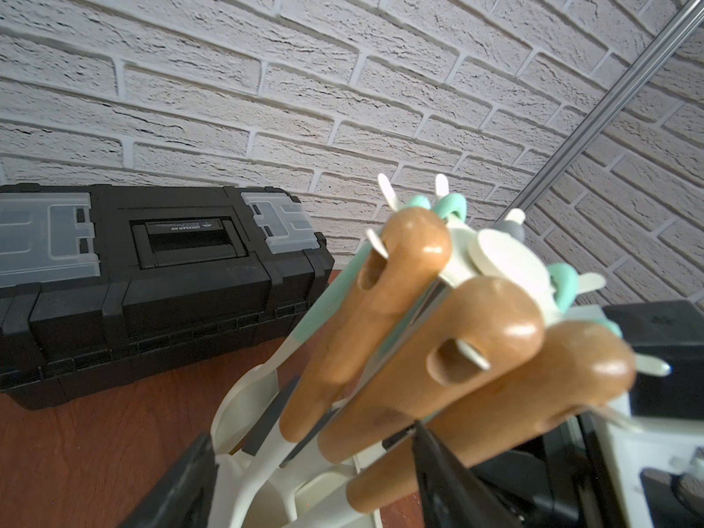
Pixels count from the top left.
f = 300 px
Between the black toolbox near (139, 291) and the point at (191, 344), which is further from where the shot was taken? Answer in JSON. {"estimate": "point at (191, 344)"}
what is distance of the point at (45, 282) to the camera
In metres, please. Answer in JSON. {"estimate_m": 0.245}
Need to know if the point at (455, 475) is further from the camera than the point at (190, 126). Answer in JSON. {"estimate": false}
